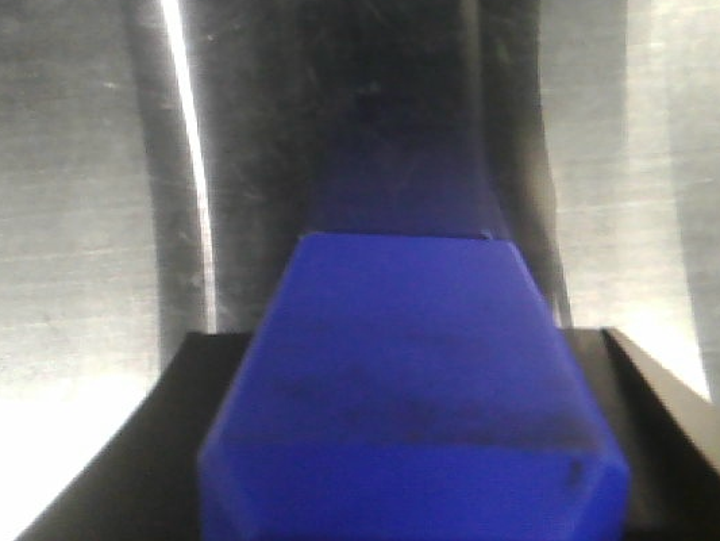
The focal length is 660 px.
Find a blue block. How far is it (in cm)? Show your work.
Position in the image: (409, 401)
Edge pixels: (231, 388), (586, 388)
Apparent span = 586 - 231 = 355 px
True span ≈ 3.7 cm
Distance = focal length * true span / apparent span = 660 * 3.7 / 355 = 6.9 cm
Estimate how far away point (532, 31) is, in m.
0.126
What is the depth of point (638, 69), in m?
0.127
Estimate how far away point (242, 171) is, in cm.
13.3
